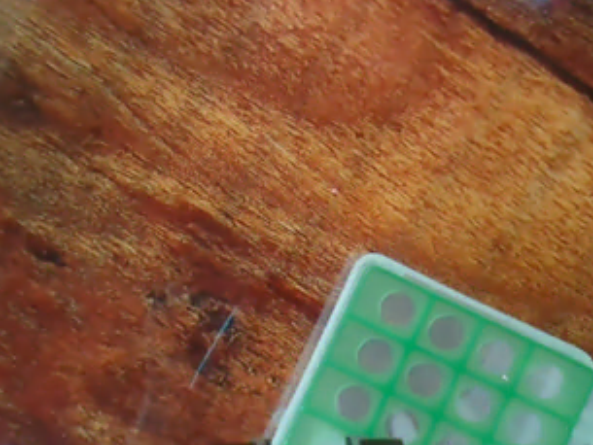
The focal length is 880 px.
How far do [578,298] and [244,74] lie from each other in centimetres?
19.4

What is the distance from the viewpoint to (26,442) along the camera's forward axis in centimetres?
42.5

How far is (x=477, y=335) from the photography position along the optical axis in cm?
28.6

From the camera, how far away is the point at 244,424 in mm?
423

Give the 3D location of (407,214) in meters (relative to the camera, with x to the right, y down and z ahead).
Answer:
(0.053, -0.004, 0.421)

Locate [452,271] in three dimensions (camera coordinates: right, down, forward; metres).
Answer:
(0.075, 0.023, 0.420)

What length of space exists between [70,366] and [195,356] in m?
0.06

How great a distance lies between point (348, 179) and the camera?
0.42m

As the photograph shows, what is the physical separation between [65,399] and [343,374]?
0.622ft

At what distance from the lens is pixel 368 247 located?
16.59 inches

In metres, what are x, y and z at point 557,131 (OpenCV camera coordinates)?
(0.126, -0.044, 0.419)

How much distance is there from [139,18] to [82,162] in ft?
0.24

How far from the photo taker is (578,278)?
42.0 centimetres

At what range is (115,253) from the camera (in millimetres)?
424

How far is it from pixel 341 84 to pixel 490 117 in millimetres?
74

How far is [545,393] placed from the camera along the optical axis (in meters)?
0.28

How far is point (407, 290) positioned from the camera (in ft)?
0.94

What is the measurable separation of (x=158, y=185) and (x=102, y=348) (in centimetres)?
8.3
